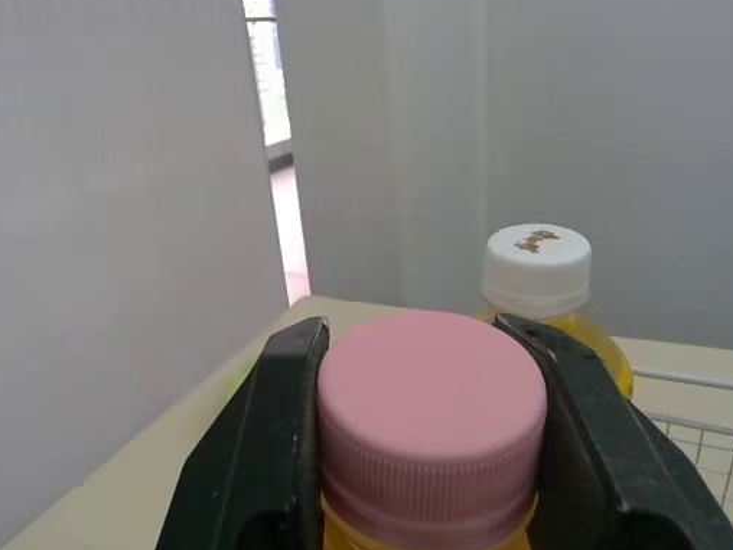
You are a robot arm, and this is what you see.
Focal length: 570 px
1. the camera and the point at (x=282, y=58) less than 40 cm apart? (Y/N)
N
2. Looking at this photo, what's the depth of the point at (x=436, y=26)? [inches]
31.0 in
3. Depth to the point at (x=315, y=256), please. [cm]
95.7 cm
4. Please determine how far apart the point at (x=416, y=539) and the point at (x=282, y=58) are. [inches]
33.8 in
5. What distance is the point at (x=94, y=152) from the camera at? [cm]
59.3 cm
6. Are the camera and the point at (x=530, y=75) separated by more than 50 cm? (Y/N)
Y
